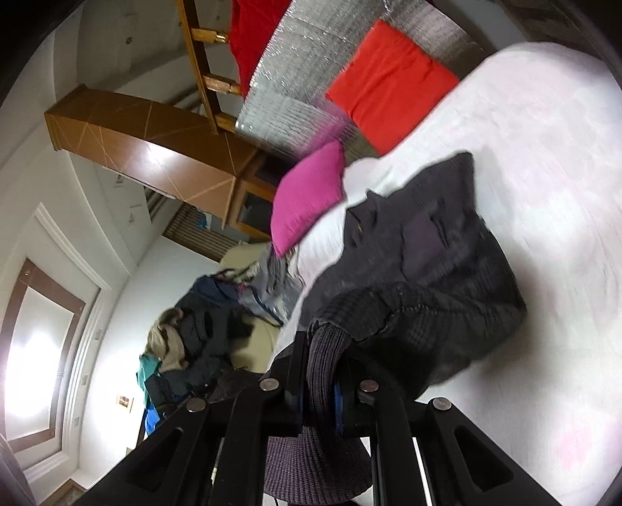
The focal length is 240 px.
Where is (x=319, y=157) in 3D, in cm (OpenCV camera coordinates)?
(1.7, -42.6, 80.0)

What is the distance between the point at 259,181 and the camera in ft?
3.408

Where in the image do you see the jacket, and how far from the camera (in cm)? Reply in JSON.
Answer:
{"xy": [423, 249], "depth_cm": 26.9}

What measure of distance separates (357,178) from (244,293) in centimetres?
66.0

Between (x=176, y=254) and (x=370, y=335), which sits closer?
(x=370, y=335)

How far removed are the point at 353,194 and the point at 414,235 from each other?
1.320 feet

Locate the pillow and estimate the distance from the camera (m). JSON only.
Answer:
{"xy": [307, 194], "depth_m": 0.729}

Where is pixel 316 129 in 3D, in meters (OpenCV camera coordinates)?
(0.007, -0.638, 0.917)

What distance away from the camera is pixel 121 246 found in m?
3.012

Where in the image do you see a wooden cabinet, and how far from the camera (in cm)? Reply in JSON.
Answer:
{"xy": [155, 144], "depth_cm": 86.0}

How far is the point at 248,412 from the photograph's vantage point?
0.064 meters

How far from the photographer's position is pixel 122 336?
3.078 metres

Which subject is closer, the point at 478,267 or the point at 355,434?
the point at 355,434

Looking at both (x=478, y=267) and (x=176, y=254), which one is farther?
(x=176, y=254)

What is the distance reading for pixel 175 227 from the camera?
4.113 meters

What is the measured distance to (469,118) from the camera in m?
0.320

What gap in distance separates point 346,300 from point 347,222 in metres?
0.532

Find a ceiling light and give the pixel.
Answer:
(35, 350)

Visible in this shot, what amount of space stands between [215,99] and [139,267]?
3.941 metres

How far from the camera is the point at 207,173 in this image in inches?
39.79

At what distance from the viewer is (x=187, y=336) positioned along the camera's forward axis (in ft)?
2.725

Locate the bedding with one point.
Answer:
(544,194)
